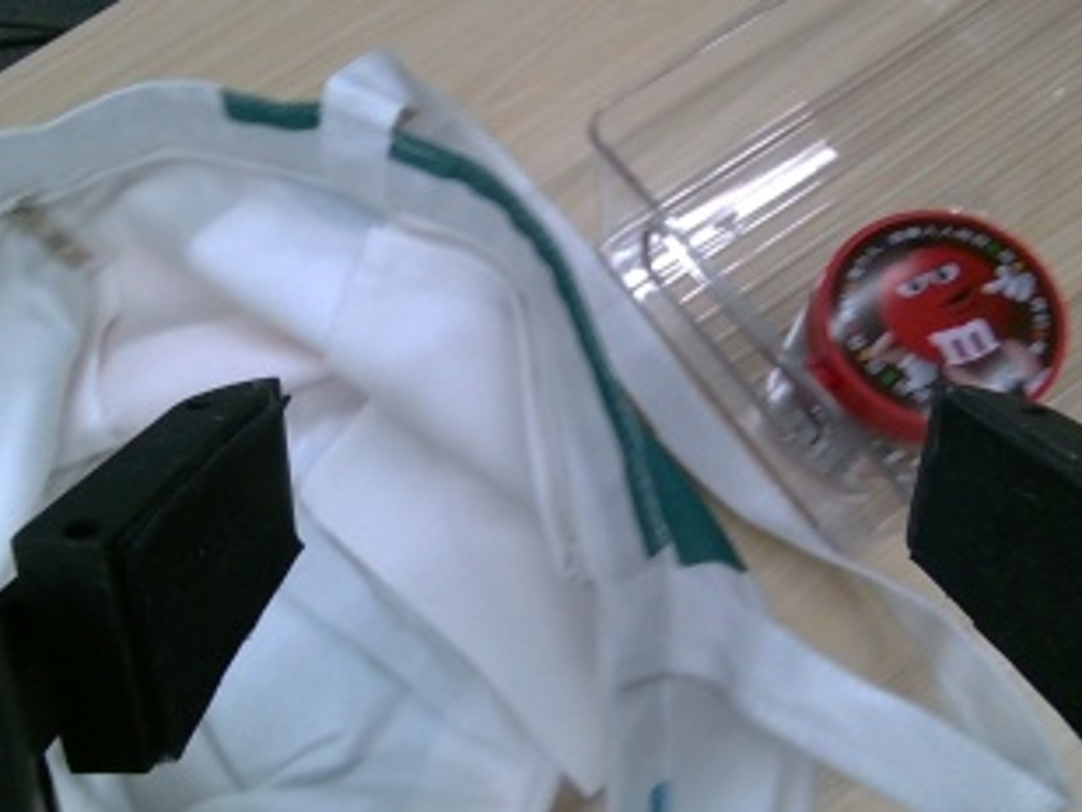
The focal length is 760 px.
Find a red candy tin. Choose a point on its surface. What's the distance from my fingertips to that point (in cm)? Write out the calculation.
Where the fingertips would meet: pixel (617, 433), depth: about 11.2 cm
Red candy tin: pixel (940, 316), depth: about 20.0 cm
Ahead = object depth - fingertip depth = 20.0 - 11.2 = 8.8 cm
Right of the fingertips: about 9.3 cm
Down from the fingertips: about -2.9 cm
Distance = sqrt(ahead^2 + right^2 + down^2) = sqrt(8.8^2 + 9.3^2 + (-2.9)^2) = 13.1 cm
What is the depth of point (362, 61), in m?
0.229
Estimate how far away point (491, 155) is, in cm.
30.8
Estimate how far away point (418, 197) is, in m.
0.231
